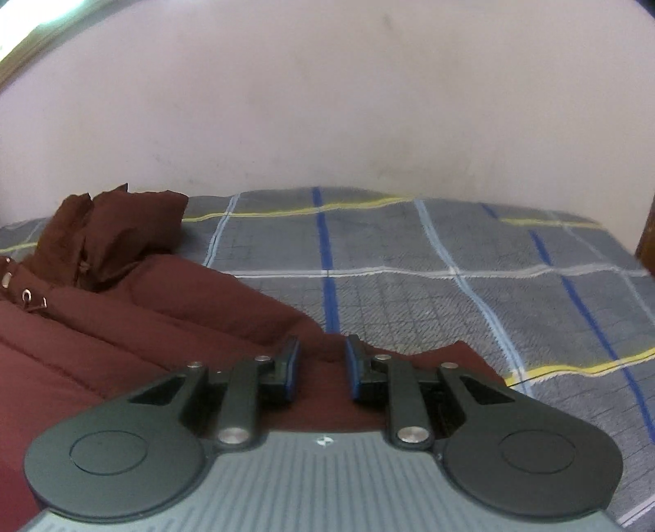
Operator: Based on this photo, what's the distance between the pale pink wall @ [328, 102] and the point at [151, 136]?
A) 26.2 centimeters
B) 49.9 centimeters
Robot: A
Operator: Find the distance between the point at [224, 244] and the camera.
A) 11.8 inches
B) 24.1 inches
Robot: A
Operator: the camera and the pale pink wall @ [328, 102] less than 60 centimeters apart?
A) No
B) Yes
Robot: B
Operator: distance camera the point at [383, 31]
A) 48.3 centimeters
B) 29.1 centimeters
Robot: B
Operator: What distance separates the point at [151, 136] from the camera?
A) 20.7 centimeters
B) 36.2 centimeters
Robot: B
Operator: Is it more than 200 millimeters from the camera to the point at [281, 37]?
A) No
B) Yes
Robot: B
